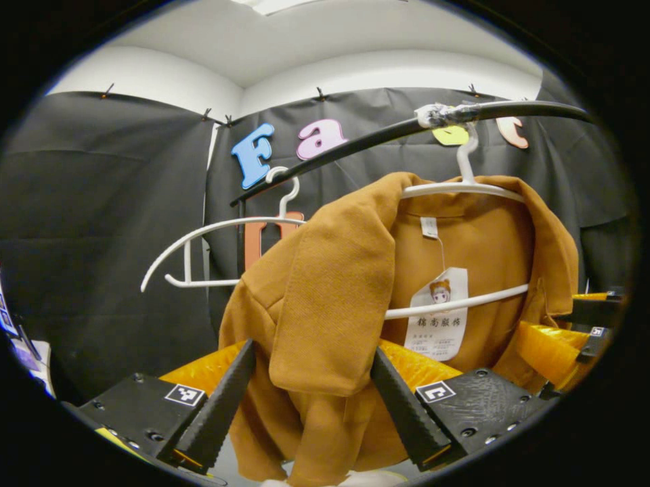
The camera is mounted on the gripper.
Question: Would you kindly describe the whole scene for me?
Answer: A mustard-brown garment hangs on a white hanger from a curved black rail, with another white hanger beside it. Black gripper jaws with orange-yellow parts reach in from the lower edge of the view. Behind everything, colorful letters are attached to a black cloth backdrop beneath a pale ceiling.

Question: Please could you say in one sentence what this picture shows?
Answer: A wide, round camera view shows black and orange-yellow grippers at a mustard-brown garment hanging from a black rail in front of a dark backdrop with colorful letters.

Question: Camera distance of the spot at pixel column 288, row 401? Round it.
Answer: 11 cm

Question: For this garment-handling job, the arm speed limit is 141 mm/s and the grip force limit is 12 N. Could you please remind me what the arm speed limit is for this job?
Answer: The arm speed limit is 141 mm/s.

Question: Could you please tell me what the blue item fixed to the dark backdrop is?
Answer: A letter F

